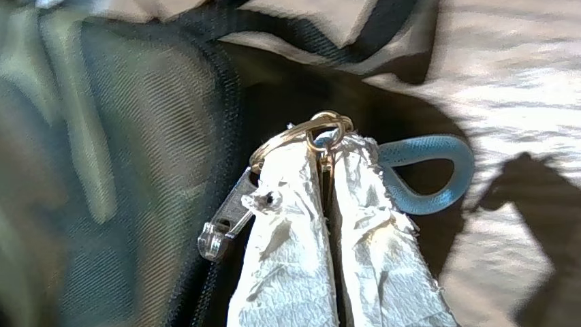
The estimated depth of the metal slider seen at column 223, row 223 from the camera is 14 cm.
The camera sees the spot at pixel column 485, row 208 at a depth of 25 cm.
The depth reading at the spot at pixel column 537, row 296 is 23 cm.
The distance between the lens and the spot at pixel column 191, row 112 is 15 cm.
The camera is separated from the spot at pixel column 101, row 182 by 18 cm.
